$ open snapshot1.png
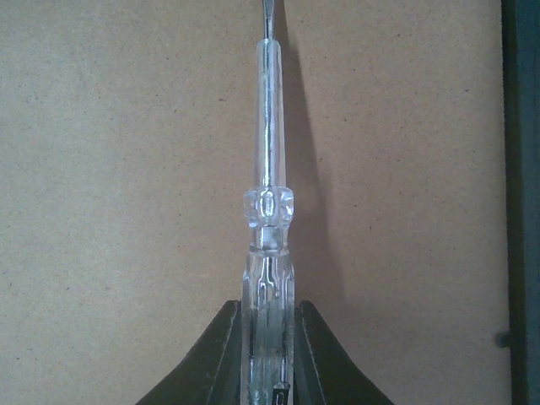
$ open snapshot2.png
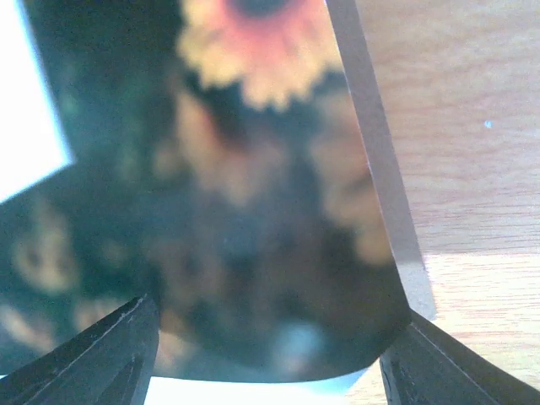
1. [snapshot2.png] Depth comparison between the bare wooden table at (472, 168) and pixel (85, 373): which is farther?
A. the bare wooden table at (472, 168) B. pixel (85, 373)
A
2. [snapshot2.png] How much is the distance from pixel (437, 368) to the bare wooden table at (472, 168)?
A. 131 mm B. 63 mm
B
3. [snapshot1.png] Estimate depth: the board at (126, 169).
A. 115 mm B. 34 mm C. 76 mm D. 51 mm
A
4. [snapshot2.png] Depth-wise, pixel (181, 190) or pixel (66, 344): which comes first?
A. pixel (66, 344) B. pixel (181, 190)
A
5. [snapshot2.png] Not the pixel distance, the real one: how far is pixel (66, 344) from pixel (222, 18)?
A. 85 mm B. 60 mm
A
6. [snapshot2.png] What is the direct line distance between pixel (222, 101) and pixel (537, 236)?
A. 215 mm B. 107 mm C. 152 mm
B
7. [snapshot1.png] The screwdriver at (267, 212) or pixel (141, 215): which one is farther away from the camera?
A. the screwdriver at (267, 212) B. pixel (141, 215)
B
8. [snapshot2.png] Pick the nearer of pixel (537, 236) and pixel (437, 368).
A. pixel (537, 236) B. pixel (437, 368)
B
